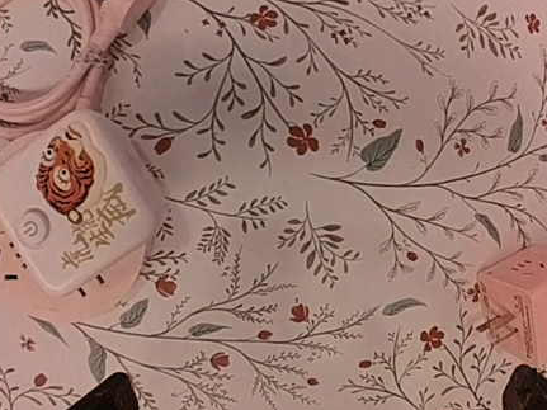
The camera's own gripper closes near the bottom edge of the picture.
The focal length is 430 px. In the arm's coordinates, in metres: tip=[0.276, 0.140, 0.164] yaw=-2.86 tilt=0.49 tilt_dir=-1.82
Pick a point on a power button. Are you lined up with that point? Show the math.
Power button: pixel (32, 230)
Where the gripper would land: (248, 266)
Offset right in the image ≈ -0.090 m
Offset up in the image ≈ 0.035 m
Image right, in the arm's axes = (cos(yaw), sin(yaw)) = (cos(-2.86), sin(-2.86)) = (-0.961, -0.278)
Image up, in the arm's axes = (-sin(yaw), cos(yaw)) = (0.278, -0.961)
Move = offset right × image right + offset up × image up = -0.090 × (-0.961, -0.278) + 0.035 × (0.278, -0.961) = (0.096, -0.009) m
New position = tip + move = (0.276, 0.140) + (0.096, -0.009) = (0.372, 0.131) m
Length of the move = √(0.096² + (-0.009)²) = 0.096 m
Lined up (within 0.02 m)? 0.096 ≥ 0.02, so no
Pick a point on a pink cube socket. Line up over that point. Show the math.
Pink cube socket: pixel (537, 293)
Where the gripper would land: (248, 266)
Offset right in the image ≈ 0.162 m
Offset up in the image ≈ -0.022 m
Image right, in the arm's axes = (cos(yaw), sin(yaw)) = (cos(-2.86), sin(-2.86)) = (-0.961, -0.278)
Image up, in the arm's axes = (-sin(yaw), cos(yaw)) = (0.278, -0.961)
Move = offset right × image right + offset up × image up = 0.162 × (-0.961, -0.278) + (-0.022) × (0.278, -0.961) = (-0.162, -0.024) m
New position = tip + move = (0.276, 0.140) + (-0.162, -0.024) = (0.114, 0.116) m
Length of the move = √((-0.162)² + (-0.024)²) = 0.164 m
Lined up already (within 0.02 m)? 0.164 ≥ 0.02, so no
